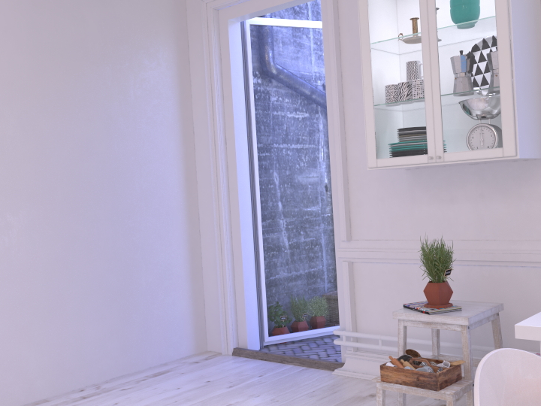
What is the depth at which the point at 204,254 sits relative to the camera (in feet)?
16.3

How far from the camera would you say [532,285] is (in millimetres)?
3323

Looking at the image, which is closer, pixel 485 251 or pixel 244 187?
pixel 485 251

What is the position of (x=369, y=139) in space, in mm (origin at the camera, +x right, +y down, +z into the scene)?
(518, -333, 3471)

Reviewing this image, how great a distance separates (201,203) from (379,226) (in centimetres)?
155

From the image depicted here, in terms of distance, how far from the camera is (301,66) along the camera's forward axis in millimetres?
5077

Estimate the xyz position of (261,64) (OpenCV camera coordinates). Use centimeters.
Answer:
(-7, -103, 495)

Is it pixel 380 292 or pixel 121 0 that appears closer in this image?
pixel 380 292

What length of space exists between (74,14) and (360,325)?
8.68ft

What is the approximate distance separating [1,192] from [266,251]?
6.19ft

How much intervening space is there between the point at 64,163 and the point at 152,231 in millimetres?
793

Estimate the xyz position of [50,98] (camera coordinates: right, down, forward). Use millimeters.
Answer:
(-1336, -634, 4135)

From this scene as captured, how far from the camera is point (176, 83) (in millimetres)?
4873

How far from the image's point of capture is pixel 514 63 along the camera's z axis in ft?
9.66

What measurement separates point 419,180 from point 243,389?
1.60 metres

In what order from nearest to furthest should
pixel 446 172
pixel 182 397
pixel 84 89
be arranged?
pixel 446 172 → pixel 182 397 → pixel 84 89

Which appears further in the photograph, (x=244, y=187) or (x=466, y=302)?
(x=244, y=187)

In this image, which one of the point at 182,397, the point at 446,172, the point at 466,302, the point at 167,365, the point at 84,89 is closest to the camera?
the point at 466,302

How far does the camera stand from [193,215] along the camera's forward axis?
4947mm

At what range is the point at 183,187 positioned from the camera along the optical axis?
16.0 feet

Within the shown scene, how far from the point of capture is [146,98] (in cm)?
467

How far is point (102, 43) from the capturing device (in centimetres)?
442

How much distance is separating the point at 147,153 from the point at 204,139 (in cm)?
46
